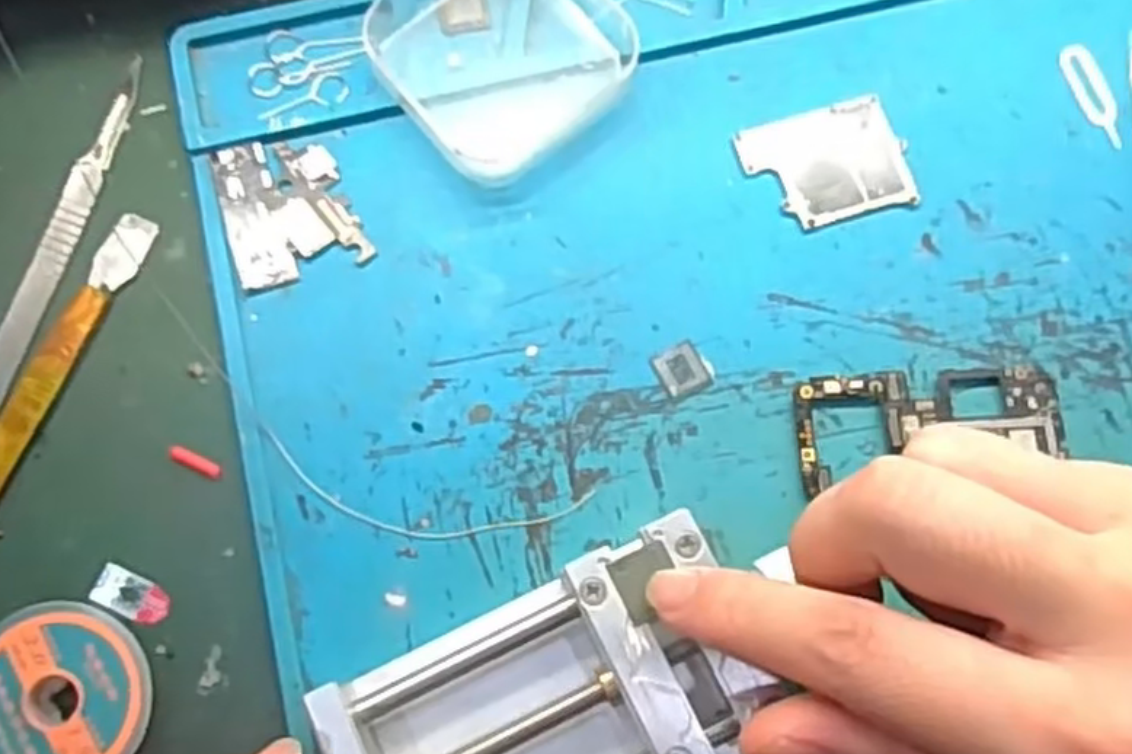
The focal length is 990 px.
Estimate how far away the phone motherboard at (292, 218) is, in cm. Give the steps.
Opposite edges: (251, 143), (293, 285)
True size ~ 4.1 cm
Apparent size = sqrt((293 - 251)**2 + (285 - 143)**2) = 148 px
Distance = focal length * true size / apparent size = 990 * 4.1 / 148 = 27.4 cm
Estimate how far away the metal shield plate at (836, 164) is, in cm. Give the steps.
Opposite edges: (745, 175), (897, 136)
True size ~ 4.4 cm
Apparent size = sqrt((897 - 745)**2 + (175 - 136)**2) = 157 px
Distance = focal length * true size / apparent size = 990 * 4.4 / 157 = 27.7 cm
